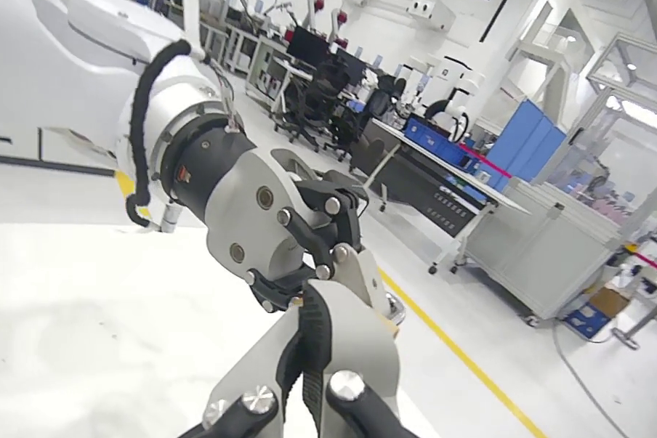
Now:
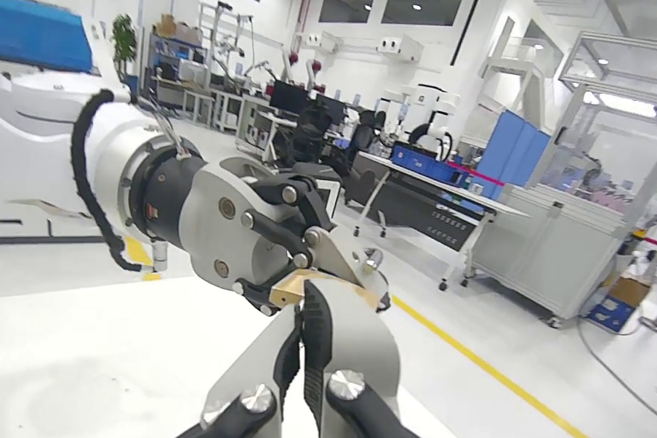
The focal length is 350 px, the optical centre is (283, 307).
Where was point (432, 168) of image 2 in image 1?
[443, 148]
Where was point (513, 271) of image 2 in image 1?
[503, 265]
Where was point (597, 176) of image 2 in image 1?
[602, 184]
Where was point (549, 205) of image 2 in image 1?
[550, 206]
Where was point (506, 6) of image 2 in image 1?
out of view
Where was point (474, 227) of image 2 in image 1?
[473, 216]
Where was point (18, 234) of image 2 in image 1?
[7, 154]
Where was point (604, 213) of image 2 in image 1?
[601, 222]
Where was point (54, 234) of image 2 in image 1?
[43, 159]
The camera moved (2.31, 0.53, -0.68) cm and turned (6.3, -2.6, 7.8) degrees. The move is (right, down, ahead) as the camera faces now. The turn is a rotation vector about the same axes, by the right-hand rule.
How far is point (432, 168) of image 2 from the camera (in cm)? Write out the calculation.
Same point in image 1: (443, 148)
Lens distortion: small
Corrected for the turn = (443, 148) rotated by (-6.3, 2.6, -7.8) degrees = (435, 169)
Disparity in x = 435 - 432 = 3 px, too small to triangulate
Estimated depth ≈ 311.6 cm
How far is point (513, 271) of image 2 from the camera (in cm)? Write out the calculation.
Same point in image 1: (503, 265)
Lens distortion: small
Corrected for the turn = (503, 265) rotated by (-6.3, 2.6, -7.8) degrees = (518, 272)
Disparity in x = 518 - 513 = 5 px, too small to triangulate
Estimated depth ≈ 308.5 cm
